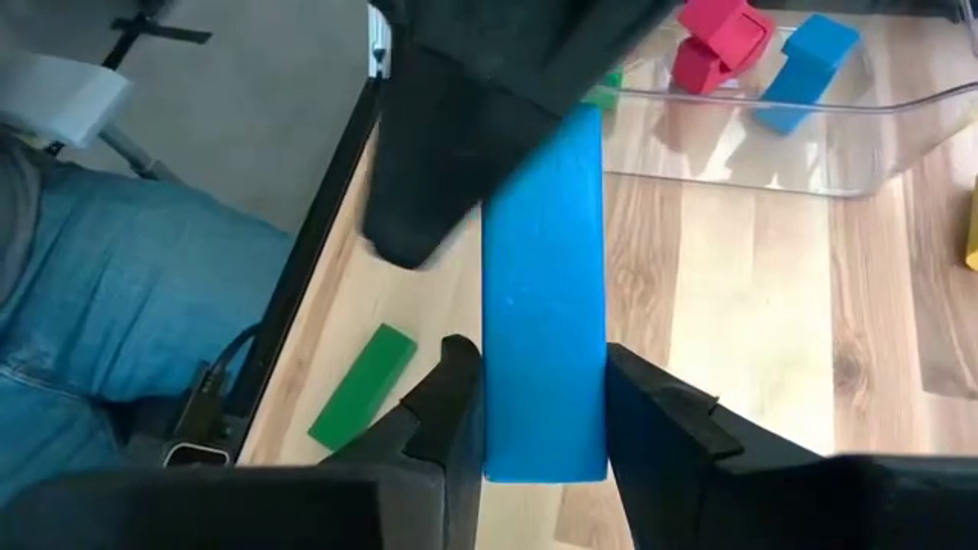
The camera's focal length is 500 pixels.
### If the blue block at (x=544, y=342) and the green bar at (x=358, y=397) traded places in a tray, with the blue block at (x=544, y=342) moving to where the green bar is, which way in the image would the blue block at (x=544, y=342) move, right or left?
left

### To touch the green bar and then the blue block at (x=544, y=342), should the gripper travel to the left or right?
right

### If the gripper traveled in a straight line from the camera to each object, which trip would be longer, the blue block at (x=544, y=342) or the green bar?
the green bar

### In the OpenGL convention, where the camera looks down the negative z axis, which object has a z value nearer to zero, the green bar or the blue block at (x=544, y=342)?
the blue block

